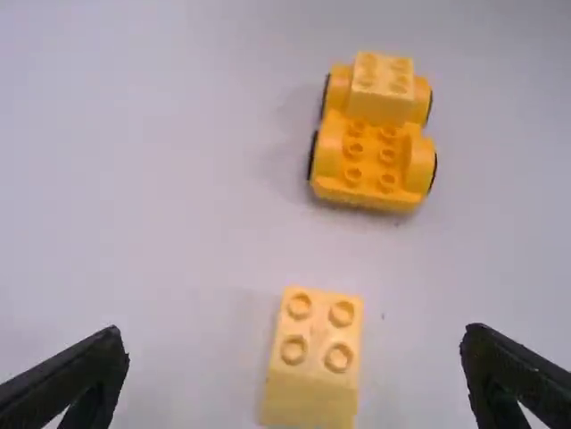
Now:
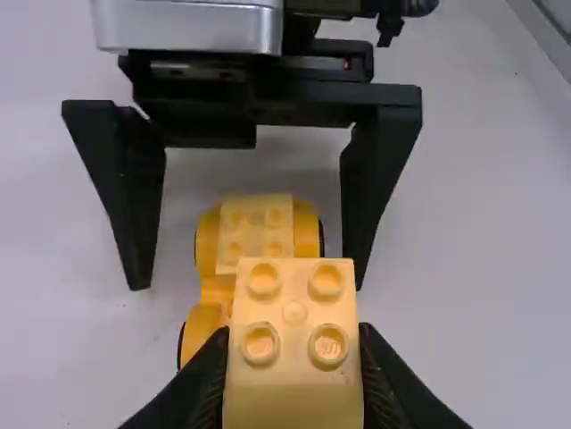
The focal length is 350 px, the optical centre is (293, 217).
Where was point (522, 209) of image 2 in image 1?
out of view
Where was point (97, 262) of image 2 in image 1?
[234, 99]
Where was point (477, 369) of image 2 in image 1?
[548, 227]
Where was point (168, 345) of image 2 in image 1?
[288, 161]
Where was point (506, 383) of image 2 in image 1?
out of view
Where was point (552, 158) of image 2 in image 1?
out of view
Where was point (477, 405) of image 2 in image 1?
[545, 250]
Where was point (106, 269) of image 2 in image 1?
[240, 105]
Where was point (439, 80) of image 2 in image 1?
[540, 24]
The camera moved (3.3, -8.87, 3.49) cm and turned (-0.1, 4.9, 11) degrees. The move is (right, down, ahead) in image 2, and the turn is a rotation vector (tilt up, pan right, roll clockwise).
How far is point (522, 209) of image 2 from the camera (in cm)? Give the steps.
Match in image 1: out of view, so can't triangulate
Estimated depth ≈ 20.5 cm
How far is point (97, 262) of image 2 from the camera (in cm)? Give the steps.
Match in image 1: (234, 99)
Lens distortion: small
Corrected for the turn = (234, 99) rotated by (0.1, -4.9, -11) degrees = (181, 112)
Shift in y = 112 − 262 = -150 px
Pixels from centre = 112 − 217 = -105 px
Depth = (focal length × move down − pixels from centre × move ahead) ÷ shift = (350 × (-8.87) − (-105) × 3.49) ÷ (-150) = (-3104.5 − (-366.45)) ÷ (-150) = -2738.05 ÷ (-150) = 18.3 cm
